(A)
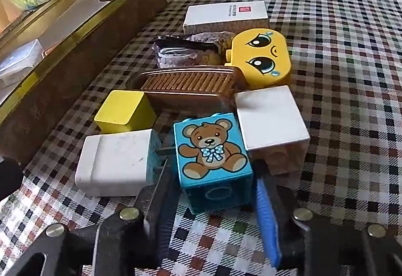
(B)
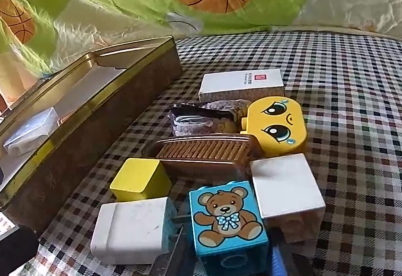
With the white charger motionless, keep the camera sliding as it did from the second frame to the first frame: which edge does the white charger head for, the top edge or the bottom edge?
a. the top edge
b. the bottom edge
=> a.
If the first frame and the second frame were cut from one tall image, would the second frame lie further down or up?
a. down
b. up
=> b.
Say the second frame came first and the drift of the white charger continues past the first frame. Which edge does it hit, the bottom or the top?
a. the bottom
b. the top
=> b.
